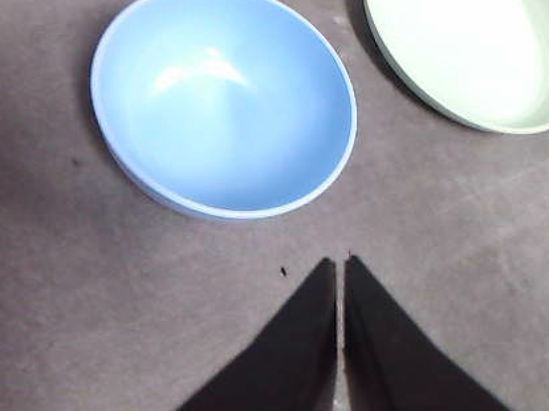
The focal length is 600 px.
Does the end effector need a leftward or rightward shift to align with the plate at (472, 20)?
right
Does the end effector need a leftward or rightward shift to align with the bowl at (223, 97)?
left
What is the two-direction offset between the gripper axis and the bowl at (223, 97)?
left 7.1 cm, down 3.6 cm
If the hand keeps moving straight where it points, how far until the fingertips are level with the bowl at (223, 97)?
about 23.8 cm
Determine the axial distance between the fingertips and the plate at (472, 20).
about 38.9 cm
